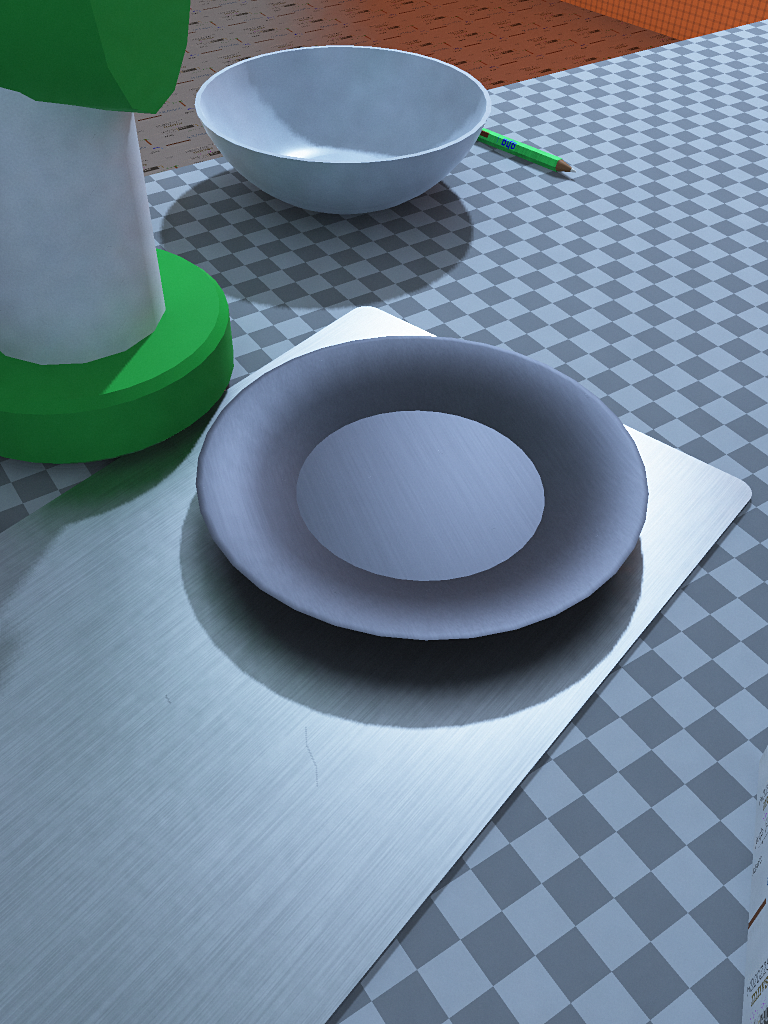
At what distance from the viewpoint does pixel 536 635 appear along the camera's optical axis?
0.362m

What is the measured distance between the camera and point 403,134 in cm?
65.2

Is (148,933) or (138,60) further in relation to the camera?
(138,60)

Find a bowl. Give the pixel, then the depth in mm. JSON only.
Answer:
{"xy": [343, 124], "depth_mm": 661}

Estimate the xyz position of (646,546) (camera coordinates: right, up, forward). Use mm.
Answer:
(108, -14, 396)

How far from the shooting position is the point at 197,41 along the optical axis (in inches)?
124.04

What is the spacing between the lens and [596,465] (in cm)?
41.2

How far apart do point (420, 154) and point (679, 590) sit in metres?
0.291

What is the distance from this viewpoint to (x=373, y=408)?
0.449m

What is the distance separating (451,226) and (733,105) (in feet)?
0.975

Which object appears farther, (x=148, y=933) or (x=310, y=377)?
(x=310, y=377)

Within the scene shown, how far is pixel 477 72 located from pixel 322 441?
2.909m

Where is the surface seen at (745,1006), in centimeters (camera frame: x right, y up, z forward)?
(10.1, -13.8, 26.9)

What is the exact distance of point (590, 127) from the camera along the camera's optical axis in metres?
0.700

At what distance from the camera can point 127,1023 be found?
26.4 cm

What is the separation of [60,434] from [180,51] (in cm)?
16.2

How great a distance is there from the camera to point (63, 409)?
0.402 metres

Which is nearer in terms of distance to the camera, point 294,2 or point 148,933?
point 148,933
